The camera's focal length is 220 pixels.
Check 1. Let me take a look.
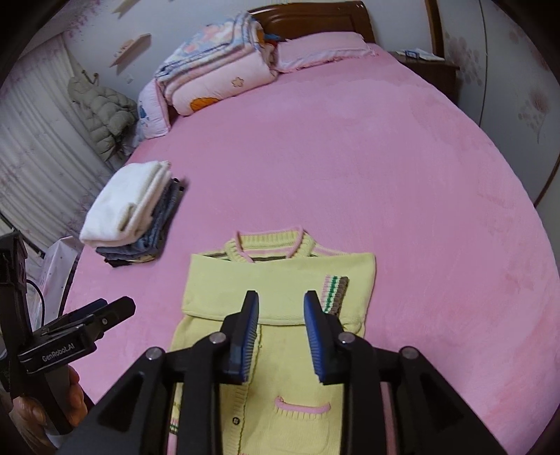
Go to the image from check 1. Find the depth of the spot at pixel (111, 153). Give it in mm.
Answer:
around 1353 millimeters
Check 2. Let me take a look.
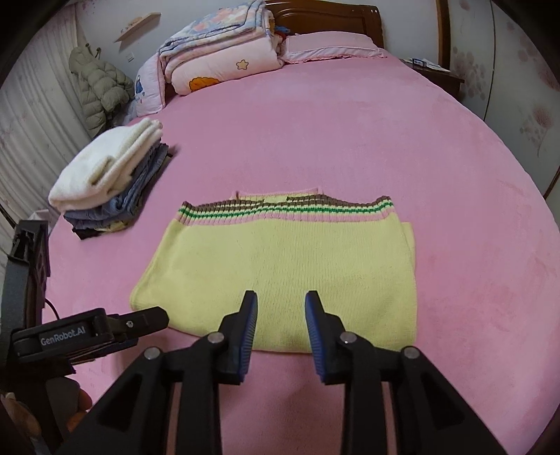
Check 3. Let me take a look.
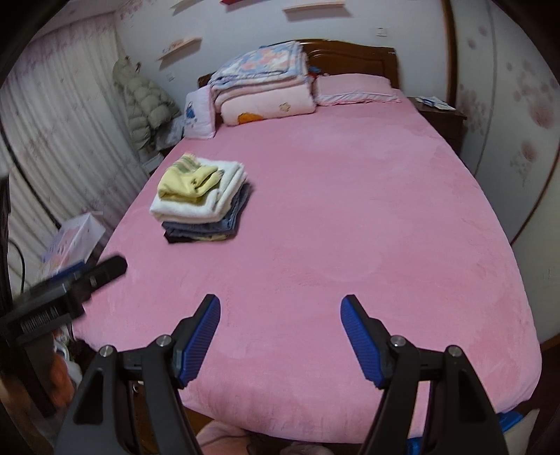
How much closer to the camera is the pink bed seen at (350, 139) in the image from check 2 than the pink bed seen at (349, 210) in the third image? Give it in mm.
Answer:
273 millimeters
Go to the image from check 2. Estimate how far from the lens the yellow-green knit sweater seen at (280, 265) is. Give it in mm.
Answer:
around 229 millimeters
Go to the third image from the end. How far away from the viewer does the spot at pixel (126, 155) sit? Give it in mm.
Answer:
around 1590 millimeters
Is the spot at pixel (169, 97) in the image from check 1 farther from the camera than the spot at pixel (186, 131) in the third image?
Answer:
nope
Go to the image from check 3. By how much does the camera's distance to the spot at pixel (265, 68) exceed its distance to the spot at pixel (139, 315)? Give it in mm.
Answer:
around 450 millimeters
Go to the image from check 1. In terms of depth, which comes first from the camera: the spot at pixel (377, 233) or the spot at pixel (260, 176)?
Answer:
the spot at pixel (377, 233)
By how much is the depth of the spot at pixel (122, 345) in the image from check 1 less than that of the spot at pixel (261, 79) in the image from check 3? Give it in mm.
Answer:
677 millimeters
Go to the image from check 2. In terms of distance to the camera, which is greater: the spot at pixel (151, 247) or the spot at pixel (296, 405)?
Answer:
the spot at pixel (151, 247)
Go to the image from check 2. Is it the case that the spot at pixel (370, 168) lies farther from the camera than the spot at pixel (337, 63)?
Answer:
nope
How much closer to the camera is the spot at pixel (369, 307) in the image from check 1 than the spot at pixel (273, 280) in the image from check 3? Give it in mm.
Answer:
267 millimeters
